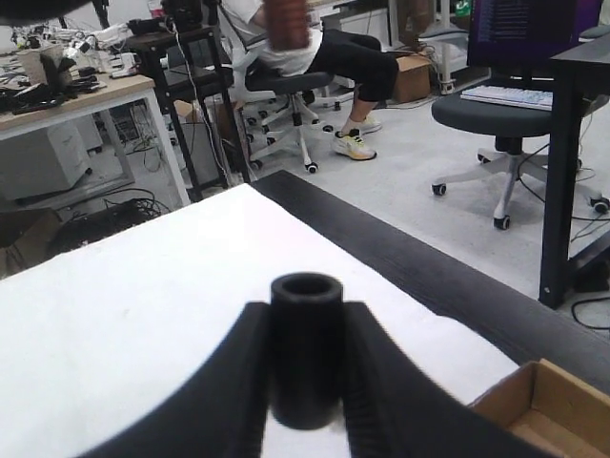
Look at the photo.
Estimate how far from the lens the sleeve at (305, 367) is. In m, please. Round it.
0.1 metres
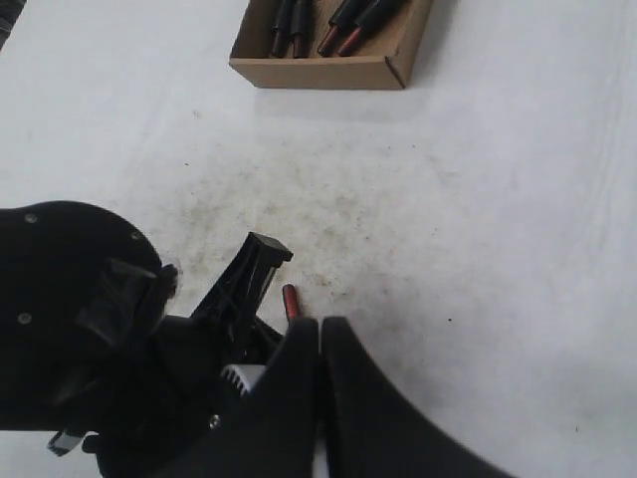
Estimate how far from the lens the cardboard box at (314, 73) is. In m, please. Round it.
0.4 metres
